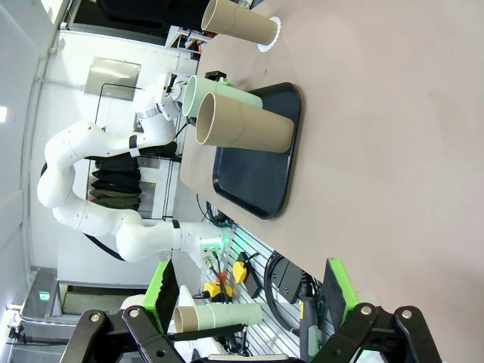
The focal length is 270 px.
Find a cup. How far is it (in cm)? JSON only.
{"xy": [229, 122], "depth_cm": 40.2}
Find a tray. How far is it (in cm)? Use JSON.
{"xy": [251, 178], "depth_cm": 59.7}
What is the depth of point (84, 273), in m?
3.921
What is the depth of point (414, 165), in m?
0.272
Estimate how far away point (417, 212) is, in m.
0.264
